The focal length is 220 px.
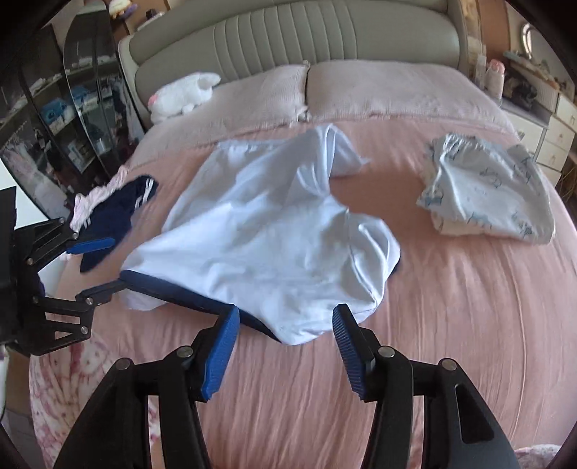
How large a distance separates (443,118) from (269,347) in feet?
2.100

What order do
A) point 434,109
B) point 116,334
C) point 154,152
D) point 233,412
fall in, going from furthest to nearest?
point 154,152
point 434,109
point 116,334
point 233,412

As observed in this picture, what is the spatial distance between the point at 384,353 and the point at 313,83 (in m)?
0.733

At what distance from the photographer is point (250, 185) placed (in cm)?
38.0

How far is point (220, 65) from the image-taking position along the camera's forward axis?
638 millimetres

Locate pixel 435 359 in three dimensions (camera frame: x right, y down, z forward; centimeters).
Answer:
(16.3, 12.1, 18.3)

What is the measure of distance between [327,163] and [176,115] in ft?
2.371

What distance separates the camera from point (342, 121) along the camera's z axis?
1.540ft

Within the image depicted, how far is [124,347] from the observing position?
0.906 feet

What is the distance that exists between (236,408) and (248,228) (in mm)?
246

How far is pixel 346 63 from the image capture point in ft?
1.835

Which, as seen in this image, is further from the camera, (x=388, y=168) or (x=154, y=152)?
(x=154, y=152)

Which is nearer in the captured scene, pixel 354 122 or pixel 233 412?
pixel 233 412

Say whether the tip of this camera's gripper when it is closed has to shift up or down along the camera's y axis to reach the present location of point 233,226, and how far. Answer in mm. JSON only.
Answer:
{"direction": "up", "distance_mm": 72}

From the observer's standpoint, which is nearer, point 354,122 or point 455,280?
point 455,280

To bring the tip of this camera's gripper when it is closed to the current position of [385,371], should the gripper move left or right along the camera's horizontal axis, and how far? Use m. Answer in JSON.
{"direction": "right", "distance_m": 0.034}

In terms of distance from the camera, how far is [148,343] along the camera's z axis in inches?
10.69

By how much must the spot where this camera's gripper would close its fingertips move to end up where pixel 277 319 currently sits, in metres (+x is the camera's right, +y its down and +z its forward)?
(-0.012, 0.038, 0.102)

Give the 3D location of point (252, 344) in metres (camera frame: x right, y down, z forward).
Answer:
(-0.042, 0.113, 0.244)

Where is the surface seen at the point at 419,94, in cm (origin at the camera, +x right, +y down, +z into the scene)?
(36.4, -42.7, 41.9)

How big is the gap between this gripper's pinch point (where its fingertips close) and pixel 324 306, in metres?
0.115

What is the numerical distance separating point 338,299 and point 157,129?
0.889 m

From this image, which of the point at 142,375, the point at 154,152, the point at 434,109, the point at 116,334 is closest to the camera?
the point at 142,375

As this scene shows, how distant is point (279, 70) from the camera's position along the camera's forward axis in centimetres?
62.0

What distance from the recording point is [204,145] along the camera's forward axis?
0.570 m

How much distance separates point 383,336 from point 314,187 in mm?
230

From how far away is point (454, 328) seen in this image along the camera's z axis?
0.631 ft
